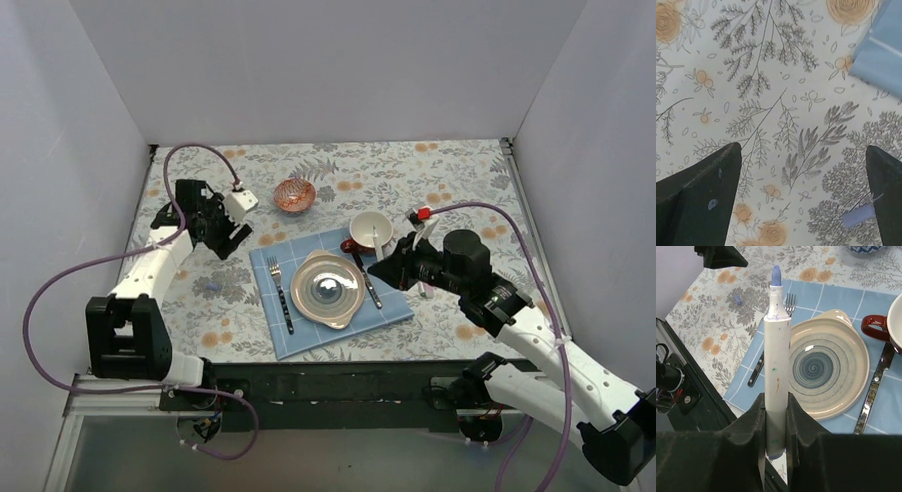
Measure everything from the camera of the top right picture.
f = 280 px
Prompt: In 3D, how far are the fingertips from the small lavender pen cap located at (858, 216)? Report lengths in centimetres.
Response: 14.7 cm

